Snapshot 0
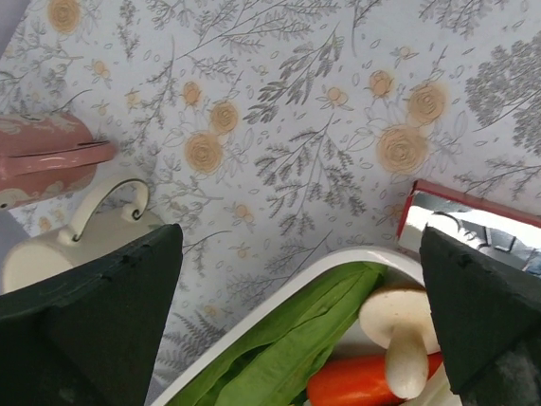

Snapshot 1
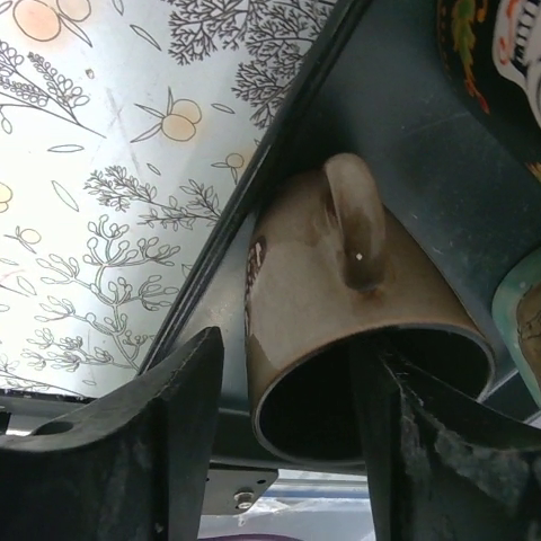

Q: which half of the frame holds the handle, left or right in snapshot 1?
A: Right.
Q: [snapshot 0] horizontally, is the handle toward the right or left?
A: Left.
